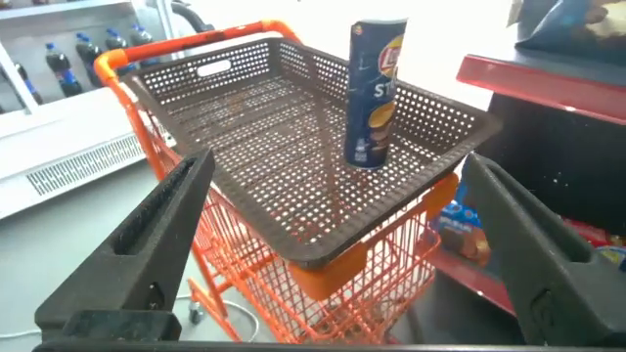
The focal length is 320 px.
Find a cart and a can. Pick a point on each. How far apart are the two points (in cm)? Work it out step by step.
Cart: at (331, 279), depth ≈ 35.0 cm
Can: at (377, 35), depth ≈ 34.3 cm
Gap across the image ≈ 26.7 cm
Depth gap = 35.0 - 34.3 = 0.7 cm
Straight-line distance = √(gap across the image² + depth gap²) = √(26.7² + 0.7²) = 26.7 cm
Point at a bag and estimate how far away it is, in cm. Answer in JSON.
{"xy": [581, 28], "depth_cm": 43.2}
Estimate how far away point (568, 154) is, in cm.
62.9
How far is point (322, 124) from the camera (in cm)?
56.9
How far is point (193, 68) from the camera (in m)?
0.642
